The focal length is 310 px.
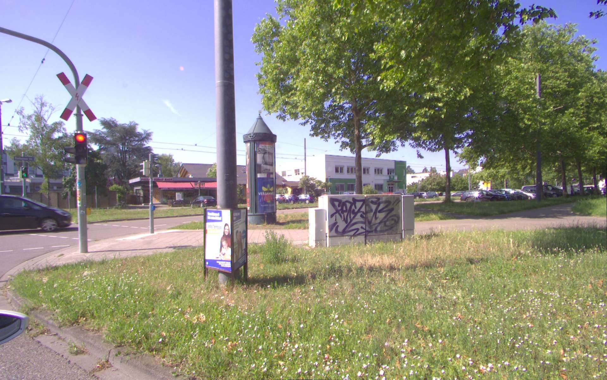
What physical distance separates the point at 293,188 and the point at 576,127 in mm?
43092

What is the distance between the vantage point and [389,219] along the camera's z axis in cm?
902

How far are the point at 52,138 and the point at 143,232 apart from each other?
36375 millimetres

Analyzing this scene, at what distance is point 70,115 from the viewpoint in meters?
8.37

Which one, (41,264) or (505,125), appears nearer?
(41,264)

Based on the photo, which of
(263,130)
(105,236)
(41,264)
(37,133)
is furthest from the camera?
(37,133)

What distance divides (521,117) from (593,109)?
12.8 meters

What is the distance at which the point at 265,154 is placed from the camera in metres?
15.4

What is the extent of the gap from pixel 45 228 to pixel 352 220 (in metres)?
13.5

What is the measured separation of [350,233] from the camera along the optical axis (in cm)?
865

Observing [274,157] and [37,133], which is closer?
[274,157]

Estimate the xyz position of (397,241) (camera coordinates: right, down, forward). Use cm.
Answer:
(276, 128, 912)

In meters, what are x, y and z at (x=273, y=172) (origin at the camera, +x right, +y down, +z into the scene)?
(-1.56, -1.16, 15.80)

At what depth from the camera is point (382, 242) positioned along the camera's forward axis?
29.4 ft

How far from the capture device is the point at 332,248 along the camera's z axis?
8.50 m

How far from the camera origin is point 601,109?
1098 inches

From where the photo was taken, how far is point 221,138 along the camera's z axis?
464 cm

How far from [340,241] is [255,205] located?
759 centimetres

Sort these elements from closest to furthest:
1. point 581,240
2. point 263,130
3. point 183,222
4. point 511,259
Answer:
point 511,259
point 581,240
point 263,130
point 183,222

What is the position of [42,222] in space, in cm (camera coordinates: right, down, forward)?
(-1140, 113, 1356)

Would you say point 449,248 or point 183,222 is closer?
point 449,248

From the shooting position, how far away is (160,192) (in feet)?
155

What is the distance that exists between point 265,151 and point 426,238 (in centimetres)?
882
